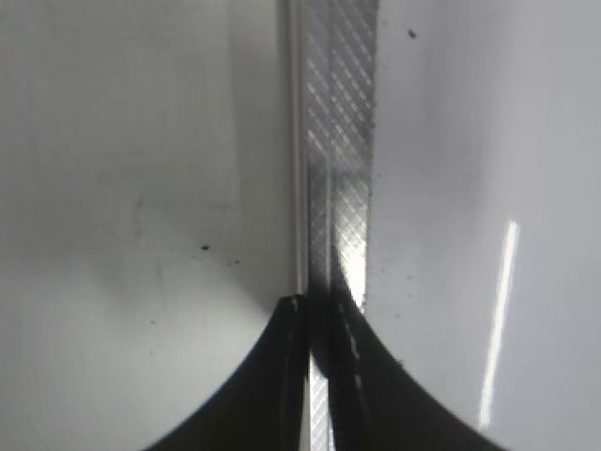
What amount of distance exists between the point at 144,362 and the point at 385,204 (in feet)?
0.249

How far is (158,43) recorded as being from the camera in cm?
9.7

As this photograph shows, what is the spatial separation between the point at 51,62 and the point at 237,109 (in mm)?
38

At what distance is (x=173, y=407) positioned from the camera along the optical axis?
13.0 cm

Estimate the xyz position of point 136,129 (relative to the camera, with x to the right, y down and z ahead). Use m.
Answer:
(-0.036, -0.018, 0.102)

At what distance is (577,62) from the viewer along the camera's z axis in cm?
11.6

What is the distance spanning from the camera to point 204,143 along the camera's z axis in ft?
0.348

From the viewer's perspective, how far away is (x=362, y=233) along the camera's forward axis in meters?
0.117

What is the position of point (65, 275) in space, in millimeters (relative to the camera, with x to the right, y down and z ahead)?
(-56, 16, 110)

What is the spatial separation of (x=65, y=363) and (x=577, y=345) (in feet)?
0.504

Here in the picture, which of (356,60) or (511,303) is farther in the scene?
(511,303)

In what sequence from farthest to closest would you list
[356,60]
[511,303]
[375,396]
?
[511,303], [356,60], [375,396]

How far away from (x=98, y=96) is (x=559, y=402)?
0.561ft

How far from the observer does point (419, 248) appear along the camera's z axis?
0.412ft

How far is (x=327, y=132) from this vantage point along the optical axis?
0.107 meters

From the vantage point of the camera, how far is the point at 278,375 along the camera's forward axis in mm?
81

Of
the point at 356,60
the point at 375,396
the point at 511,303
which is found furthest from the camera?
the point at 511,303

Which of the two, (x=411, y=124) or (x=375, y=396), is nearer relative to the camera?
(x=375, y=396)

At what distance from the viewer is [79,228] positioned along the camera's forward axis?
0.107 m

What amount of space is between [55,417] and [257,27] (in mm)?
112

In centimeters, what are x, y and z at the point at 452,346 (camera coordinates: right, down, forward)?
(4.6, 4.1, 14.0)

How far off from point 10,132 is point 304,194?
0.064 meters

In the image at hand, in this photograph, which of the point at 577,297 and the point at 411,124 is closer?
the point at 411,124
